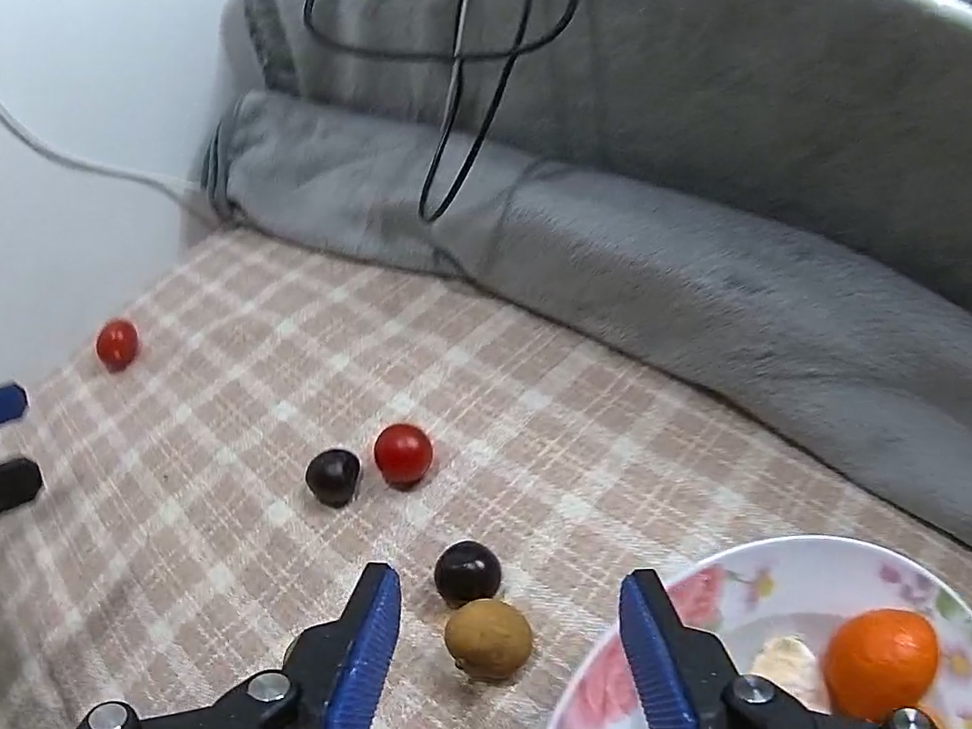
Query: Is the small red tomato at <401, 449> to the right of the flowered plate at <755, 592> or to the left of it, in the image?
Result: left
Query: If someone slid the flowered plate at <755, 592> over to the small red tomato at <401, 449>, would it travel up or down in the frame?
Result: up
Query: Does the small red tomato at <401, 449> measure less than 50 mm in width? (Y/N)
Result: Y
